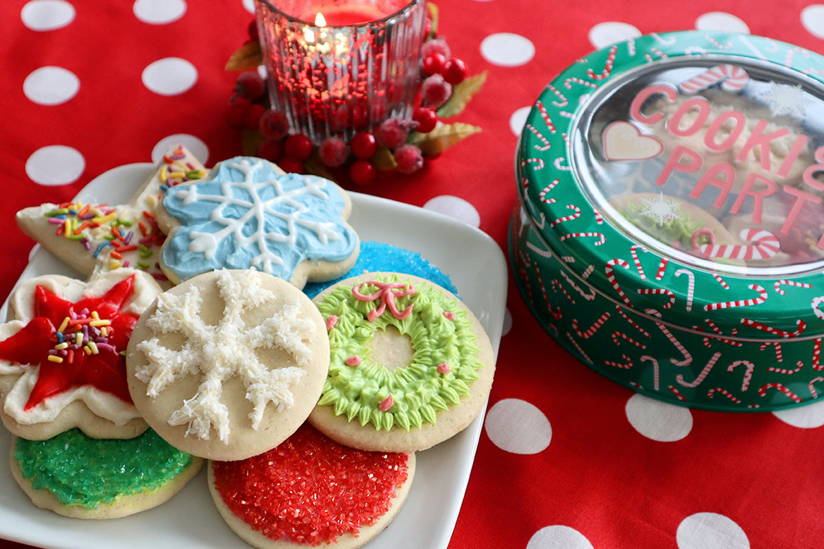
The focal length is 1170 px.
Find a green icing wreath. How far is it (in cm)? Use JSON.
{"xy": [409, 380], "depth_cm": 43.1}
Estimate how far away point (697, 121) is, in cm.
47.4
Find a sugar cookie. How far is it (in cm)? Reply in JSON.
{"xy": [228, 363], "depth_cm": 40.8}
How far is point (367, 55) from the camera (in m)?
0.48
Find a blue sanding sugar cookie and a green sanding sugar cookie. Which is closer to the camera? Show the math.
Blue sanding sugar cookie: pixel (387, 264), depth ≈ 47.8 cm
Green sanding sugar cookie: pixel (98, 466), depth ≈ 41.2 cm
Depths: 41.2 < 47.8
Answer: green sanding sugar cookie
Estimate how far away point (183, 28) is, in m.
0.59
